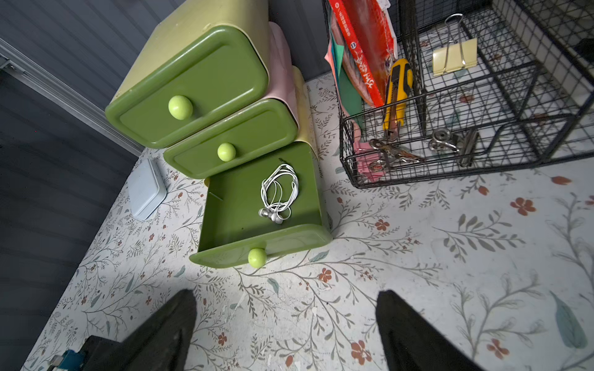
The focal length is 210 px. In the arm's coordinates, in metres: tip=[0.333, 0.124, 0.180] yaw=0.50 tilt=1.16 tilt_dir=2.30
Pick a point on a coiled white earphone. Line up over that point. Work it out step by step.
Coiled white earphone: pixel (273, 209)
Spot straight below the gripper: (363, 328)
Offset right in the image: about -0.106 m
Offset up in the image: about 0.149 m
Image right, in the arm's axes = (cos(yaw), sin(yaw)) = (cos(0.50), sin(0.50)) = (0.878, 0.479)
Image up, in the arm's axes = (-sin(yaw), cos(yaw)) = (-0.479, 0.878)
Move = offset right * image right + offset up * image up = -0.106 * (0.878, 0.479) + 0.149 * (-0.479, 0.878) = (-0.164, 0.080) m
New position = tip + move = (0.333, 0.124) + (-0.164, 0.080) = (0.169, 0.204) m
Distance to move = sqrt((-0.164)^2 + 0.080^2) = 0.182 m
Already lined up (within 0.02 m)? 0.182 >= 0.02, so no
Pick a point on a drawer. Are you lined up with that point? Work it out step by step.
Drawer: pixel (258, 129)
Spot straight below the gripper: (363, 328)
Offset right in the image: about -0.065 m
Offset up in the image: about 0.188 m
Image right, in the arm's axes = (cos(yaw), sin(yaw)) = (cos(0.50), sin(0.50)) = (0.878, 0.479)
Image up, in the arm's axes = (-sin(yaw), cos(yaw)) = (-0.479, 0.878)
Move = offset right * image right + offset up * image up = -0.065 * (0.878, 0.479) + 0.188 * (-0.479, 0.878) = (-0.147, 0.134) m
New position = tip + move = (0.333, 0.124) + (-0.147, 0.134) = (0.186, 0.258) m
Distance to move = sqrt((-0.147)^2 + 0.134^2) = 0.199 m
Lined up (within 0.02 m)? 0.199 >= 0.02, so no
